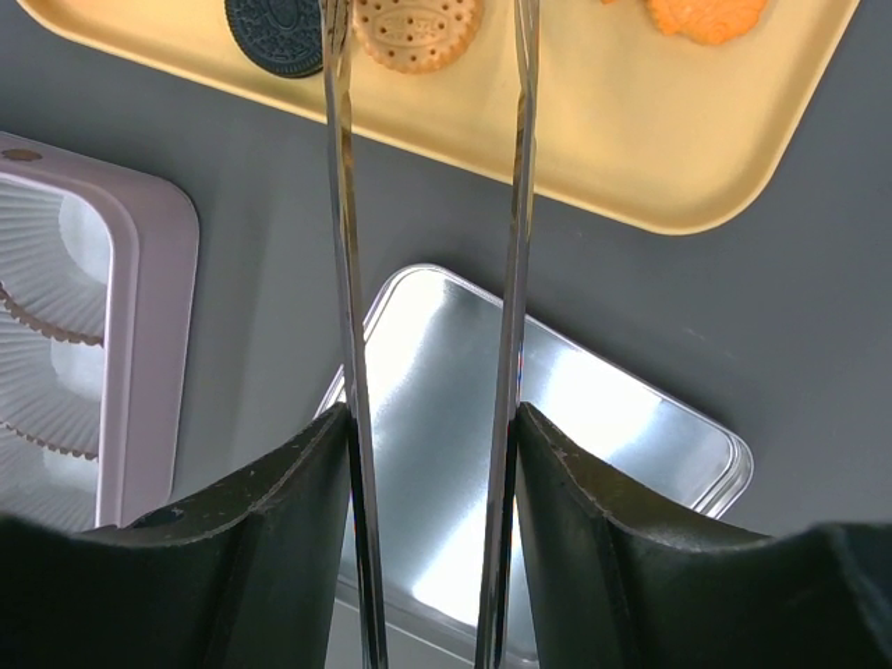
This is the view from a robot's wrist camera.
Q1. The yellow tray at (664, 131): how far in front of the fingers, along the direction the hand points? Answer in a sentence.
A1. The yellow tray at (664, 131) lies ahead of the gripper tips, along the gripper axis, by 11.2 centimetres.

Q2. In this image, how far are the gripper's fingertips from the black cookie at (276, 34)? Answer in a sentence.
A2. The black cookie at (276, 34) lies roughly 15.3 centimetres from the fingertips.

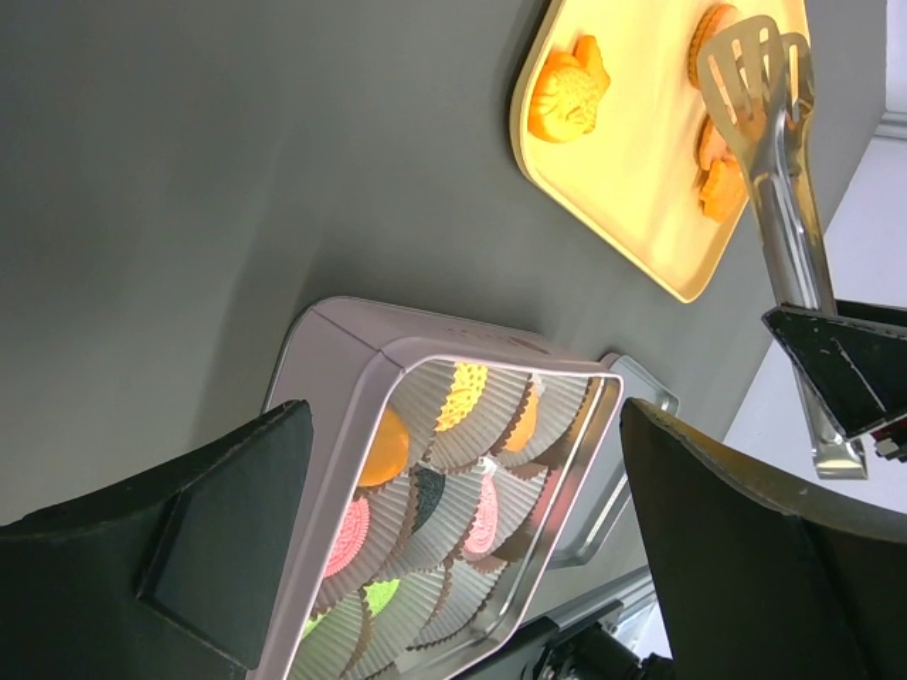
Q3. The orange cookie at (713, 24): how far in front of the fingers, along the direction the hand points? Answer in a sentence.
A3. The orange cookie at (713, 24) lies ahead of the gripper tips, along the gripper axis, by 27.1 centimetres.

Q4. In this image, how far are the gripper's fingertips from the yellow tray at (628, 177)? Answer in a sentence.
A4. The yellow tray at (628, 177) lies roughly 24.1 centimetres from the fingertips.

